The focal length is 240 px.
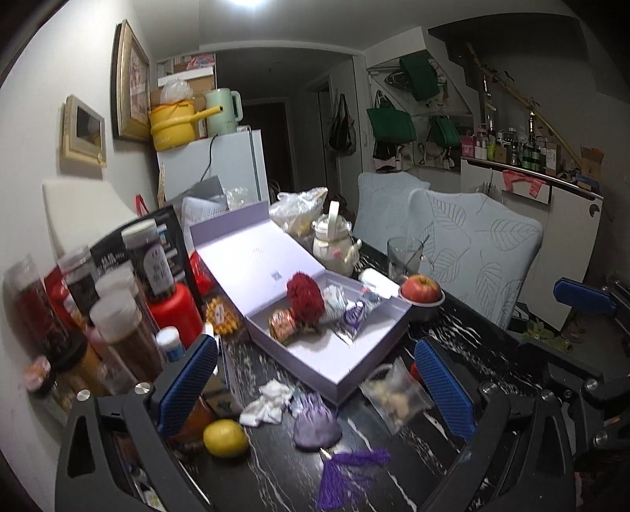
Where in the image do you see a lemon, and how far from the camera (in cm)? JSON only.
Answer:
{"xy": [225, 437], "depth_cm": 22.7}

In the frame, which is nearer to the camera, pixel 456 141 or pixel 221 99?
pixel 221 99

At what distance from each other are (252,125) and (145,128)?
10.034 ft

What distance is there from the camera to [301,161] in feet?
11.96

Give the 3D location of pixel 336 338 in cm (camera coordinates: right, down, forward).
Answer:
(4.2, 13.5, 43.9)

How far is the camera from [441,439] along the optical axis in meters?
0.23

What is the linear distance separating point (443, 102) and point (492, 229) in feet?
8.27

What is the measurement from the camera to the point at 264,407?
0.997 ft

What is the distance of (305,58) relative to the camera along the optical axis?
5.568ft

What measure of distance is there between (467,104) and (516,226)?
1.64 m

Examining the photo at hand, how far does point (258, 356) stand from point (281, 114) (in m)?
4.02

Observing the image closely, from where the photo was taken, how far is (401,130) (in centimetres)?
177.3

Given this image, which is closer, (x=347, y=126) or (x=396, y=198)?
(x=396, y=198)

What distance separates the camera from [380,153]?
6.351ft

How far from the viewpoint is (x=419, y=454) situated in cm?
22.0

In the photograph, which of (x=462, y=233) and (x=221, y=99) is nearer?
(x=462, y=233)

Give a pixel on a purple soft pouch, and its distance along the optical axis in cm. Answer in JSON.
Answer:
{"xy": [317, 423], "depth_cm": 25.5}

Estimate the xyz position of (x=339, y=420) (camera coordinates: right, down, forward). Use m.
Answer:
(0.036, 0.217, 0.291)

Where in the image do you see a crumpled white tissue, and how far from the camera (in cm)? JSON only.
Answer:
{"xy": [267, 401], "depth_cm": 31.1}

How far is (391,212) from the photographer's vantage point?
3.297 feet
